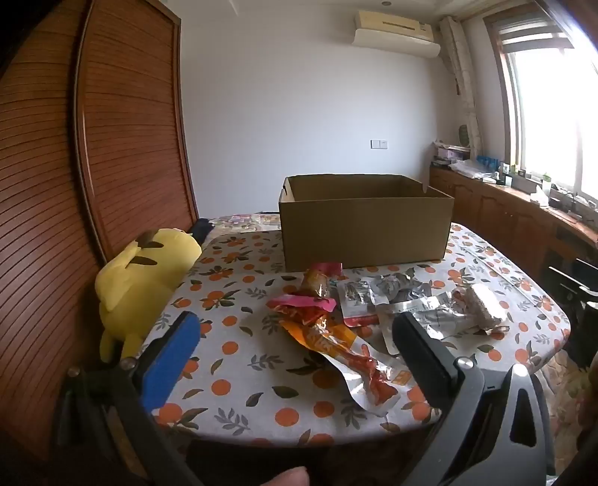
[request] How far does the camera sit from the cardboard box at (x=364, y=224)? No need to be exact.
[reply] ~14 inches
[request] Please determine how far apart the cardboard box at (x=364, y=224) and point (x=360, y=64) are. No need to be exact.
[reply] ~85 inches
[request] Tell me whether point (x=242, y=85) is closer to the camera than point (x=114, y=351). (yes/no)
[reply] No
[request] Along the viewing direction, how far away is point (x=360, y=64)? No need to be exact.
[reply] ~62 inches
[request] So how far away from us is point (x=253, y=206) in this picture? No need to be exact.
[reply] ~88 inches
[request] How much distance separates the camera from point (x=404, y=326)? No need to be exact.
[reply] ~3 inches
[request] How much distance separates the camera from point (x=329, y=340)? No need to be exact.
[reply] ~9 inches
[request] depth of point (x=272, y=70)
No need to be exact.
[reply] ~64 inches
